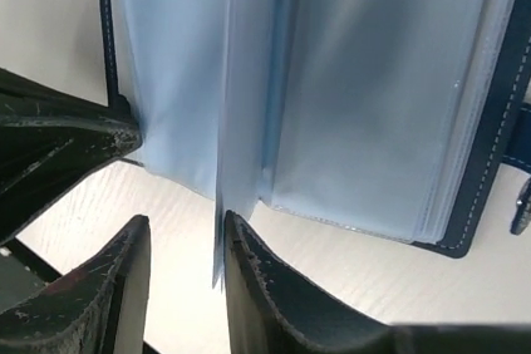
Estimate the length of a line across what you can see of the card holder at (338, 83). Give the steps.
Real span ≈ 16.0 cm
Opposite edges: (111, 103), (525, 86)
Apparent span = √((525 − 111)² + (103 − 86)²) = 414 px
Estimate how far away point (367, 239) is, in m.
0.197
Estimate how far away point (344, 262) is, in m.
0.206
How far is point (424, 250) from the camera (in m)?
0.188
